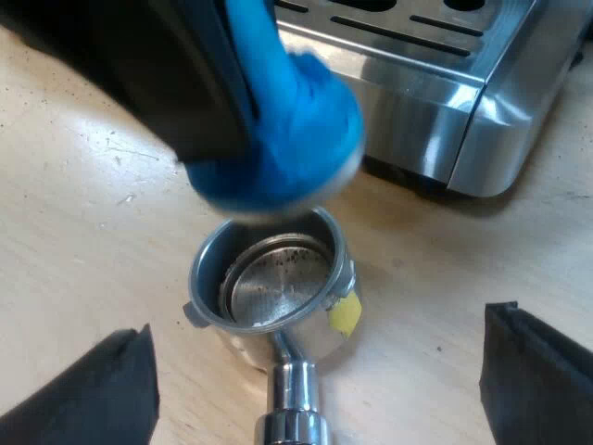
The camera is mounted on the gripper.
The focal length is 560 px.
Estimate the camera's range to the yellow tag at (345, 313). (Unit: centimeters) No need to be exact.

roughly 20 cm

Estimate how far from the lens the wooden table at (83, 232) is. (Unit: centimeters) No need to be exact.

roughly 27 cm

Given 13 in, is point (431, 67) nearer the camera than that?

yes

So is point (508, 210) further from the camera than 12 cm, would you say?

yes

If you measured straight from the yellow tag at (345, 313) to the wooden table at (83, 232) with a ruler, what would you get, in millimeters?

roughly 139 mm

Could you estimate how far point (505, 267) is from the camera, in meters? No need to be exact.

roughly 0.24 m

